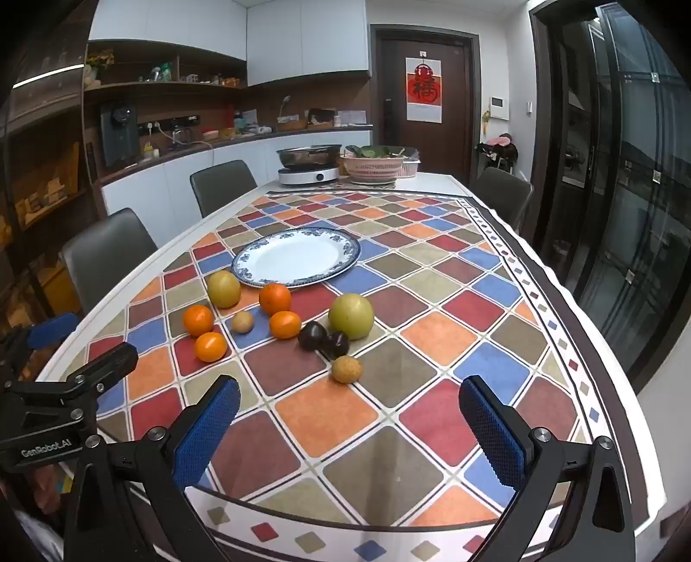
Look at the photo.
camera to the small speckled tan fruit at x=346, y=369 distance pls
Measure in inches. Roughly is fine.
Roughly 9 inches

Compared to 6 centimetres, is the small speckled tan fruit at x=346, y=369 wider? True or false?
False

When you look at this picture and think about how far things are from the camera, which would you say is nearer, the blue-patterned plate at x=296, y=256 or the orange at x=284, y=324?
The orange

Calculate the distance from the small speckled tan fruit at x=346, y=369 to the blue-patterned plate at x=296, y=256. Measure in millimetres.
Roughly 270 millimetres

